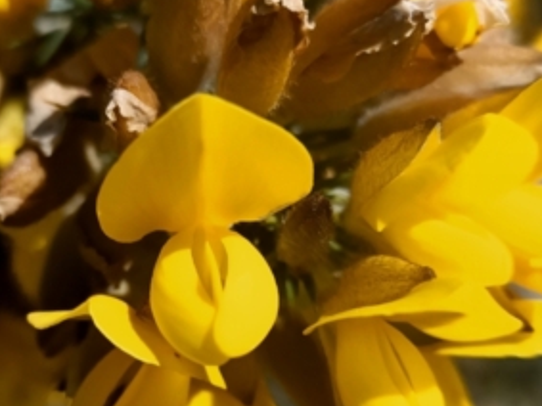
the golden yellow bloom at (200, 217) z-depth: 9 cm.
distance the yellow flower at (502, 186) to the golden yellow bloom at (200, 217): 2 cm.
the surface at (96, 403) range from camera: 9 cm.
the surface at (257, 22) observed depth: 9 cm.
